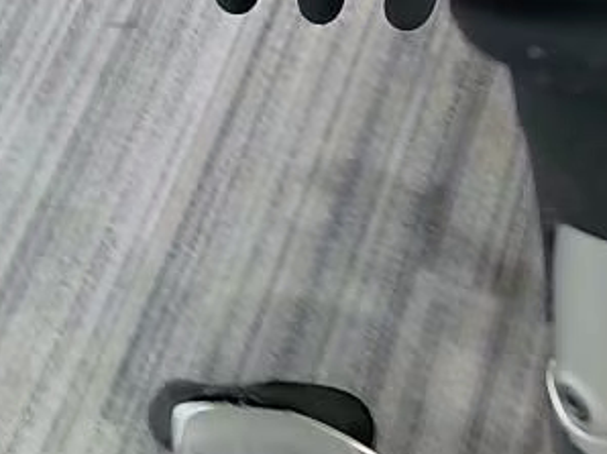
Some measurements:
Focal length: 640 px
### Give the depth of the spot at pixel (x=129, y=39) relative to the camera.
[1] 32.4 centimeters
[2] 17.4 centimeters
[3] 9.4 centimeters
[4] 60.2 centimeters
4

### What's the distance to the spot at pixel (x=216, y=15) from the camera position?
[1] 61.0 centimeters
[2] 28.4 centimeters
1

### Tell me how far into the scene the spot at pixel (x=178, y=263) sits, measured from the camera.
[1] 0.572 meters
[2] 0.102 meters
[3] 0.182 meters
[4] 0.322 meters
1

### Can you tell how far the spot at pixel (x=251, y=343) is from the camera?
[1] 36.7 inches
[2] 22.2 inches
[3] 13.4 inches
2

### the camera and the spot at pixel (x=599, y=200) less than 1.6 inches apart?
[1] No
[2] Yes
1

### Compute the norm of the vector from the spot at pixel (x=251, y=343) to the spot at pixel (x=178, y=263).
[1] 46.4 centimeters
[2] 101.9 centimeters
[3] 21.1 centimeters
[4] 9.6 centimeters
4

